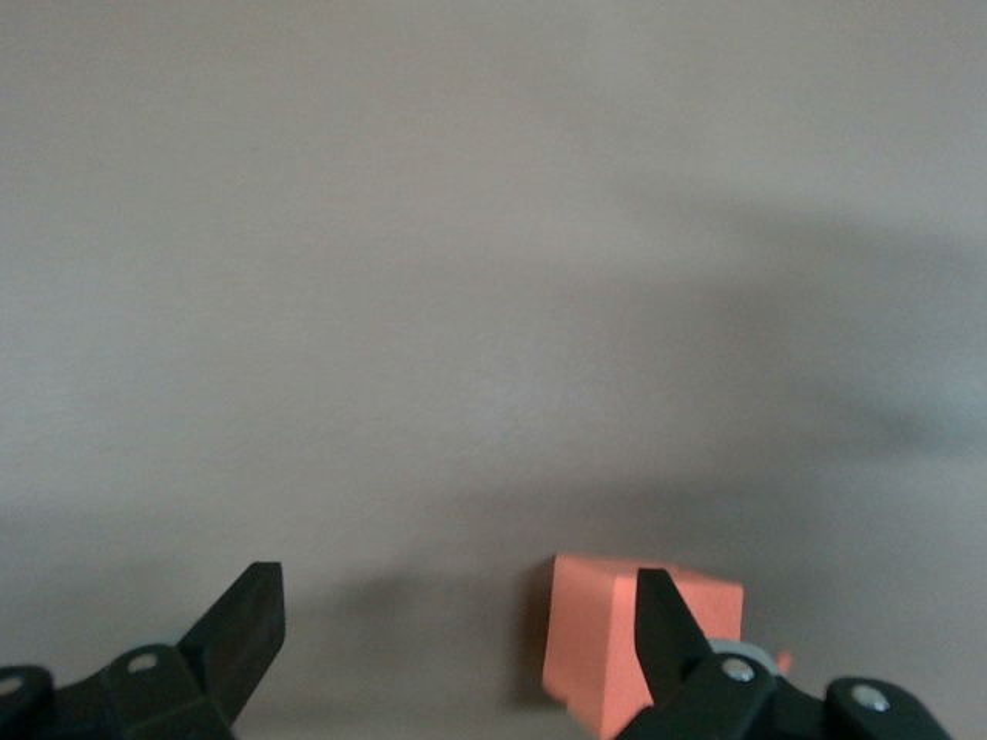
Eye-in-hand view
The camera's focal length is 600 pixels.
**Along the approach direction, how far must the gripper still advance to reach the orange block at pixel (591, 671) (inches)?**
Close to 2.4 inches.

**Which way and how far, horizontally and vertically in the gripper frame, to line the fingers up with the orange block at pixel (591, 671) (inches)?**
The sideways and vertical offset from the gripper's axis to the orange block at pixel (591, 671) is 1.8 inches right and 2.3 inches down.

